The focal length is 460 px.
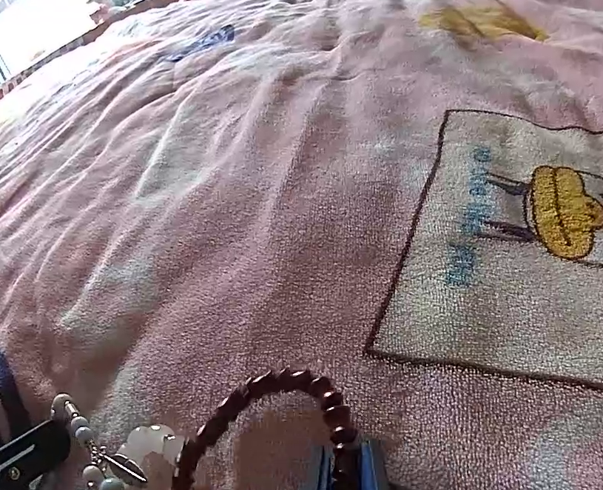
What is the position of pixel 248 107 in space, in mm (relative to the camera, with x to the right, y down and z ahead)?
(-41, -105, 332)

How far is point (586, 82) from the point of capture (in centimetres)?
25.8

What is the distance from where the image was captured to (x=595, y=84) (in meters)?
0.253

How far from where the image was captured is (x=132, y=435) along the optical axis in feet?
0.488

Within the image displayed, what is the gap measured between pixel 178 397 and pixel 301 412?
0.162ft

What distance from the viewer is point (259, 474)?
0.411ft

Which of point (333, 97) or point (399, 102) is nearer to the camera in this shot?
point (399, 102)

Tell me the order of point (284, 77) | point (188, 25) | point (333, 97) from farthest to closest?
point (188, 25)
point (284, 77)
point (333, 97)

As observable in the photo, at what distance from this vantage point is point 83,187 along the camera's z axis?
1.093 ft

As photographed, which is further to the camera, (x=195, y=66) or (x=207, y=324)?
(x=195, y=66)

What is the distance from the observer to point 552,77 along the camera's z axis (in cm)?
27.3

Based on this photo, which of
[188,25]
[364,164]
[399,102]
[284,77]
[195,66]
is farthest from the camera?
[188,25]

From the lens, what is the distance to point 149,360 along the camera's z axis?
17.2 cm

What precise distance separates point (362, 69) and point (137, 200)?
19.4cm

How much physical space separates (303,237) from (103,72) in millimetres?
657

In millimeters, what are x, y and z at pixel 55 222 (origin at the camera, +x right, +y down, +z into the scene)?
(-181, -25, 303)

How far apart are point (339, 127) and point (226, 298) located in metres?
0.135

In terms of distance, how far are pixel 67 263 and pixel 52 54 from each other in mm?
2127

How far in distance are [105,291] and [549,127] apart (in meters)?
0.255

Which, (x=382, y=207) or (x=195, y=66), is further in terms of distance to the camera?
(x=195, y=66)

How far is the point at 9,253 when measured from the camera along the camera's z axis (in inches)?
11.57

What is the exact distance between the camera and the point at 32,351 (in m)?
0.205

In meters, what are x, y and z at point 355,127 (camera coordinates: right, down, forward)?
(0.030, -0.070, 0.262)
